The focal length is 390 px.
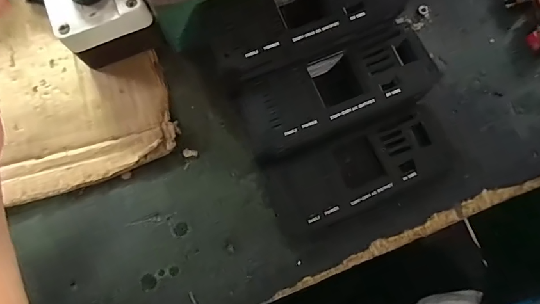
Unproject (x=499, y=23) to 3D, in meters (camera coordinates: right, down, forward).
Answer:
(0.202, -0.113, 0.340)

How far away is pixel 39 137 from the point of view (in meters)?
0.321

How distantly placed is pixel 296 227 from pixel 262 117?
8.9cm

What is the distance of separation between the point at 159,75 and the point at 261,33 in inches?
4.12

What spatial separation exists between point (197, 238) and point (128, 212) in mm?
59

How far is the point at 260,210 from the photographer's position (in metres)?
0.307

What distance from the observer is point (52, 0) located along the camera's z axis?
11.54 inches

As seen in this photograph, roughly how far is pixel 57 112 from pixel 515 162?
37.7 cm

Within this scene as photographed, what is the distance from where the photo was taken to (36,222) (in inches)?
12.04

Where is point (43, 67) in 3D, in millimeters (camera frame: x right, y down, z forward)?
(-188, -70, 331)

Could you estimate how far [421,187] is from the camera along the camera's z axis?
1.000 feet

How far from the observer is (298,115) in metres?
0.284

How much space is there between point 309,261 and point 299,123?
0.105 metres

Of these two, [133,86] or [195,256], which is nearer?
[195,256]

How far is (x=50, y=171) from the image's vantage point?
0.312 metres

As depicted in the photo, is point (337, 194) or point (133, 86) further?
point (133, 86)

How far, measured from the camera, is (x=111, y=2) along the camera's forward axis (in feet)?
0.956

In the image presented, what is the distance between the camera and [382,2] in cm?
28.6

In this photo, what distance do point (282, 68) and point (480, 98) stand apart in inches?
7.03

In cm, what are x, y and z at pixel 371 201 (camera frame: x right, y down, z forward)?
(7.8, 3.8, 30.0)
